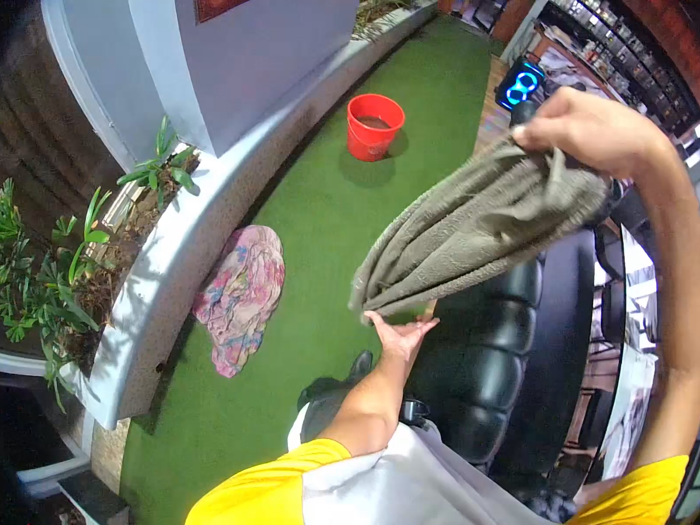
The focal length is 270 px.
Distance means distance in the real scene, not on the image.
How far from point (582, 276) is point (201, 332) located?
2.100 m

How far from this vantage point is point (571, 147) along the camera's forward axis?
5.09 inches

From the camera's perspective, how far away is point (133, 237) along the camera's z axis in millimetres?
871

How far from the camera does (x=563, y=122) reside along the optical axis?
13.0cm

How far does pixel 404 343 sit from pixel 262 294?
3.079 ft

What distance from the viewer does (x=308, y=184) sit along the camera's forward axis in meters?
1.593

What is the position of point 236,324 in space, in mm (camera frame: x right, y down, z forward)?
(-563, 306, 1234)

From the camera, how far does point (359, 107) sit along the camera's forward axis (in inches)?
54.80

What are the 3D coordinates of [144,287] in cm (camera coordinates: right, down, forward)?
(-80.5, 10.2, 82.5)

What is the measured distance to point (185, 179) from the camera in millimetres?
889

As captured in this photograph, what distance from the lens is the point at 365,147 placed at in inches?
59.92

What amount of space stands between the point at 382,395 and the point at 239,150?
1140mm

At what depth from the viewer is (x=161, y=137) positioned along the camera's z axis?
2.566 feet

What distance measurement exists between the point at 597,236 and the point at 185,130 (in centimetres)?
260.4

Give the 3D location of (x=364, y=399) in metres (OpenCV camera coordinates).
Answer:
(0.018, 0.204, 0.365)

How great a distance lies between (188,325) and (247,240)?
0.574 m

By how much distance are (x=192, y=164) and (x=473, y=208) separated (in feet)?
4.265

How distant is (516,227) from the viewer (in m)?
0.210
